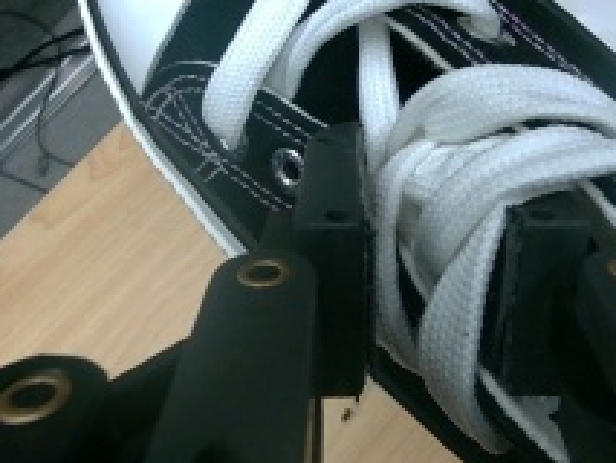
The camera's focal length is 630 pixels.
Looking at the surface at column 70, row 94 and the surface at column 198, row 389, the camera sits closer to the surface at column 198, row 389.
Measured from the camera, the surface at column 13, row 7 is 1.516m away.
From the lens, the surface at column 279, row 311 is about 0.073m away.
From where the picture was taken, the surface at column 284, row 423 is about 0.058m away.
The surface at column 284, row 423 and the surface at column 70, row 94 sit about 1.477m from each other.
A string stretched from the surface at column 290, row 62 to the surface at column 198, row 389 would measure 0.087m.
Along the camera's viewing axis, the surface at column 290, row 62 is 0.132m out.
